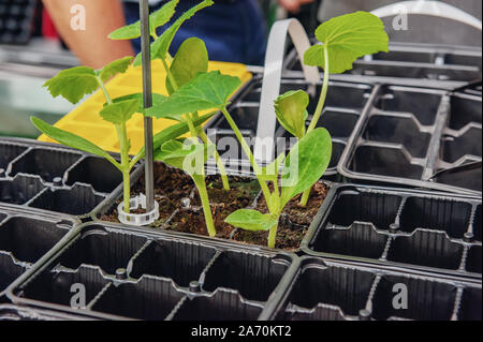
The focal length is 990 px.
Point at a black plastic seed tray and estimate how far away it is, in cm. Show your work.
Pixel: (156, 277)
Edge pixels: (16, 281), (284, 281)
Apparent span = 284 - 16 = 268 px
True span ≈ 17.4 cm
Distance = focal length × true span / apparent span = 990 × 17.4 / 268 = 64.3 cm
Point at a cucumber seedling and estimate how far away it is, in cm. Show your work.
Pixel: (332, 60)
Edge pixels: (302, 204), (366, 13)
Apparent span = √((366 - 302)² + (204 - 13)²) = 201 px
True span ≈ 13.6 cm
Distance = focal length × true span / apparent span = 990 × 13.6 / 201 = 67.0 cm
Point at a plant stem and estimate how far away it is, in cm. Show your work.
Pixel: (317, 117)
Edge pixels: (302, 205), (327, 50)
Apparent span = √((327 - 302)² + (205 - 50)²) = 157 px
True span ≈ 10.8 cm
Distance = focal length × true span / apparent span = 990 × 10.8 / 157 = 68.1 cm
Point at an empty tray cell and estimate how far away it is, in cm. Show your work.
Pixel: (140, 299)
Edge pixels: (94, 303), (183, 296)
Apparent span = √((183 - 94)² + (303 - 296)²) = 89 px
True span ≈ 5.6 cm
Distance = focal length × true span / apparent span = 990 × 5.6 / 89 = 62.3 cm
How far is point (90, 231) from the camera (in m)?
0.67
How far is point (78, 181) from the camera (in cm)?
77.7
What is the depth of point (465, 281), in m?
0.61
